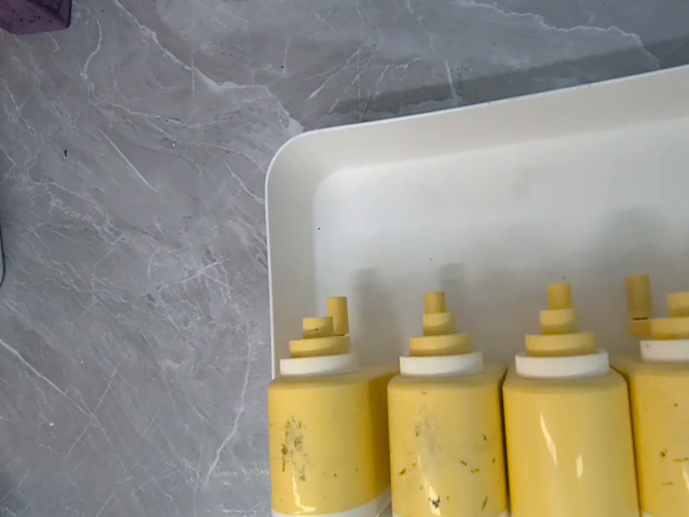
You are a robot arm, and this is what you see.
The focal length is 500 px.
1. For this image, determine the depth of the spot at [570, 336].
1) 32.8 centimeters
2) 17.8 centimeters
2
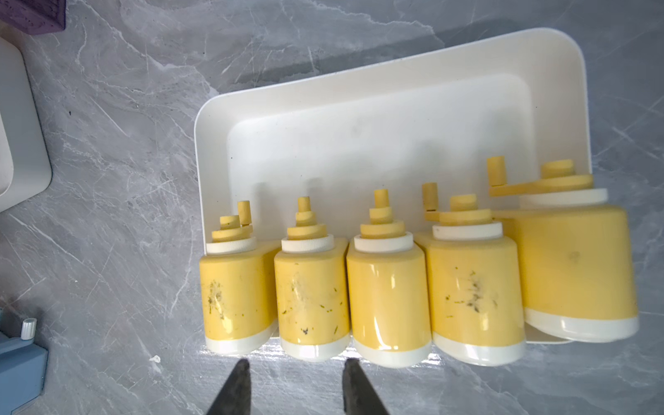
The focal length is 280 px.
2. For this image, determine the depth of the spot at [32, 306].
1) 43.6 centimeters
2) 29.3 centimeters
2
